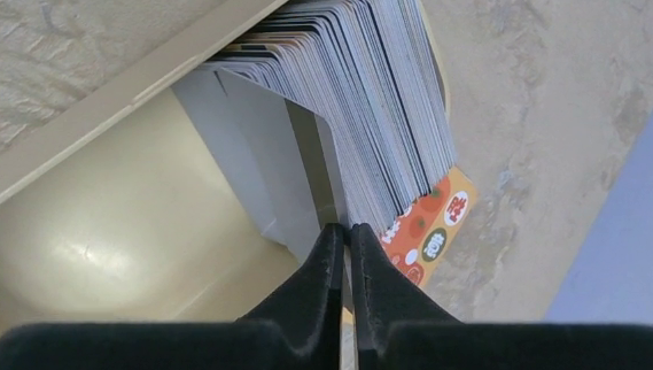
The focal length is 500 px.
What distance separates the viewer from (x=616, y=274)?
0.42 meters

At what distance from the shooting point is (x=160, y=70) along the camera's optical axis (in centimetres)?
15.9

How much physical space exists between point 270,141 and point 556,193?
28.0 centimetres

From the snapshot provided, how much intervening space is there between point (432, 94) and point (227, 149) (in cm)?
8.1

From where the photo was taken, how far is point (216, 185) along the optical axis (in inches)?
8.32

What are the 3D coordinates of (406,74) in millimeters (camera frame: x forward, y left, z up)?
(178, -29, 40)

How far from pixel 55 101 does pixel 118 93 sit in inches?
1.00

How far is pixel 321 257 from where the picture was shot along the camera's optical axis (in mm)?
112

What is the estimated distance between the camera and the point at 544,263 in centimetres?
39.8

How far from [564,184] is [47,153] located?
0.35 metres

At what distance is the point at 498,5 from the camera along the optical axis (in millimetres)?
271

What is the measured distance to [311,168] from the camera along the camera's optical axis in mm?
164

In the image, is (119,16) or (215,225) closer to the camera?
(119,16)

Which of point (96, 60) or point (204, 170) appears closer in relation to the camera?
point (96, 60)

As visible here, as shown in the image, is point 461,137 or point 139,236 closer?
point 139,236

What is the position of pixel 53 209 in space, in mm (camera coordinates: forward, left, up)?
(182, 97, -9)

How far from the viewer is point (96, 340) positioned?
34mm

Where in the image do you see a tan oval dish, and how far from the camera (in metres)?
(103, 241), 0.196 metres
